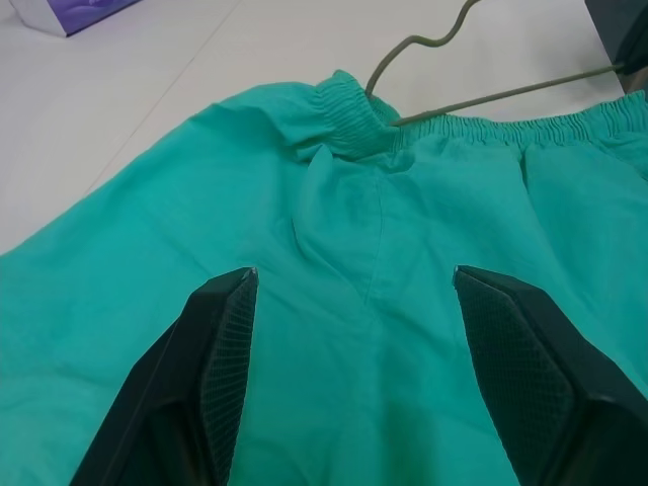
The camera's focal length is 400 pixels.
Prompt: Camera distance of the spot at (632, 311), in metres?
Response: It's roughly 0.161 metres from the lens.

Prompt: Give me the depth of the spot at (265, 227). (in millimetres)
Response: Maybe 203 millimetres.

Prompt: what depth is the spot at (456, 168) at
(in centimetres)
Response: Its depth is about 21.1 centimetres.

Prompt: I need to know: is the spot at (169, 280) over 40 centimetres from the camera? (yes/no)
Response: No.

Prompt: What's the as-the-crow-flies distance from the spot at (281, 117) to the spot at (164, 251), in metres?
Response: They're about 0.097 metres apart.

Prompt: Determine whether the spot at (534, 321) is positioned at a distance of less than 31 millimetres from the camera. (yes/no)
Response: No.

